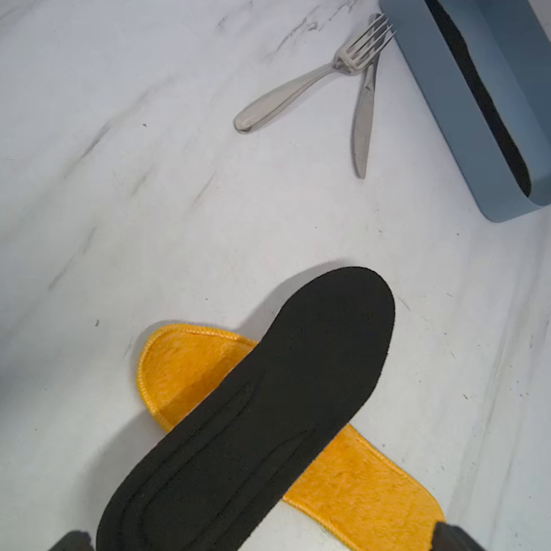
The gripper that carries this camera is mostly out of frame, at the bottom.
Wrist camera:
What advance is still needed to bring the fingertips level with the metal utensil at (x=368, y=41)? 36.6 centimeters.
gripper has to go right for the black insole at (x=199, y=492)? No.
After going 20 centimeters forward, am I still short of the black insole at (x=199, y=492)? No.
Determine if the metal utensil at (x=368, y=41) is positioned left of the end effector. No.
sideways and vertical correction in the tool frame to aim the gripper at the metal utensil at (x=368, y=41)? Right by 10.8 centimeters / up by 15.0 centimeters.
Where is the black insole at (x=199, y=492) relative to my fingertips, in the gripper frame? Left by 2.8 centimeters / down by 7.5 centimeters / forward by 8.0 centimeters.
